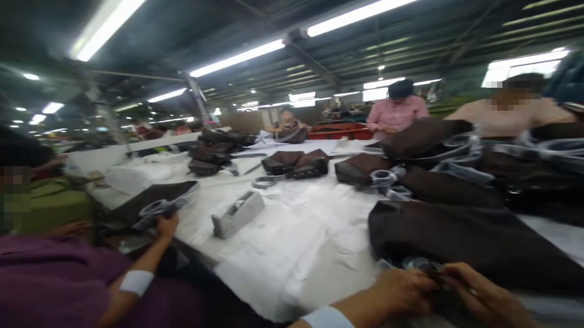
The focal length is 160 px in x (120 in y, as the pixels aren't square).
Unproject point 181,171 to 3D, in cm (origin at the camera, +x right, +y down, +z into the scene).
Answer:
(-88.5, 7.5, 122.3)

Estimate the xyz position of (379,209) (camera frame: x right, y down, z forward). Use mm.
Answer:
(239, 167, 480)

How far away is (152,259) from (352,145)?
1.47m

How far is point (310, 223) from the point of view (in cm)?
53.1

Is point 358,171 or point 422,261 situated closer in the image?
point 422,261

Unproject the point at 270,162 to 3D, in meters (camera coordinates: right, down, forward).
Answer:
(-0.124, -0.010, 0.929)

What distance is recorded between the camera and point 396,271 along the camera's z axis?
341 mm

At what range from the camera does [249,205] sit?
0.58 meters

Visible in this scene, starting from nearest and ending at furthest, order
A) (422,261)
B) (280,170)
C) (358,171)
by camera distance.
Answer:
(422,261), (358,171), (280,170)

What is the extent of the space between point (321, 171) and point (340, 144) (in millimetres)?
738

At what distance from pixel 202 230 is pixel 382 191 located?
72.1 cm

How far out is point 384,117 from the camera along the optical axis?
65.93 inches

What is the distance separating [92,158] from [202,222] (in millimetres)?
1276

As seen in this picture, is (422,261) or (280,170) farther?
(280,170)

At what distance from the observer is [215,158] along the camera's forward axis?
115.5 cm

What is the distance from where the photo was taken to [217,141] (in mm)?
1484

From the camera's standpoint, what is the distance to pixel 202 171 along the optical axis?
1.05 meters

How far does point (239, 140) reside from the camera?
5.058 ft

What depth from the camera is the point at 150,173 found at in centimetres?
96.5

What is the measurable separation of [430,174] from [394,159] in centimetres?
19.5

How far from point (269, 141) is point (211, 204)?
1267mm

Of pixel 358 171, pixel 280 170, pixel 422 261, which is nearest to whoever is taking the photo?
pixel 422 261
